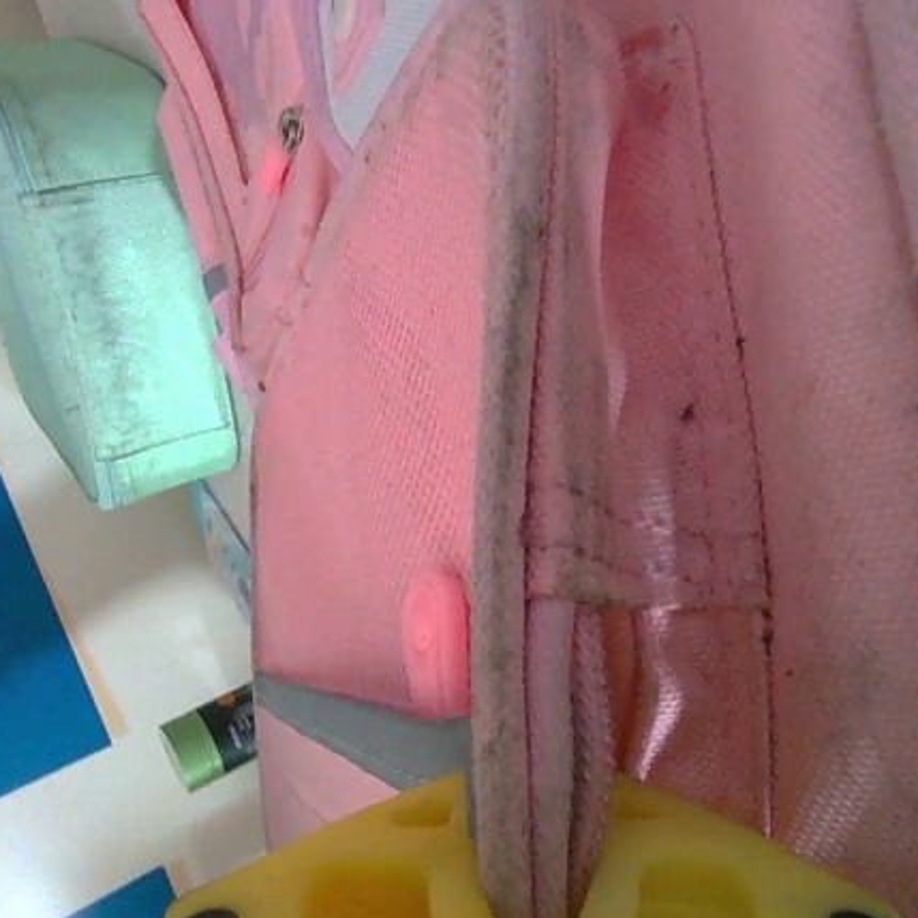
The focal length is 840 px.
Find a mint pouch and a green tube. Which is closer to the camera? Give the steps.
Mint pouch: pixel (84, 279), depth ≈ 44.4 cm
Green tube: pixel (206, 739), depth ≈ 54.5 cm
Comparison: 44.4 < 54.5
Answer: mint pouch
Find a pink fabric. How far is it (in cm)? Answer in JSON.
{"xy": [799, 426], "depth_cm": 9.2}
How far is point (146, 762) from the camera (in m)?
0.731
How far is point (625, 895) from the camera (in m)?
0.066
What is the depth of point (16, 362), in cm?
59.9
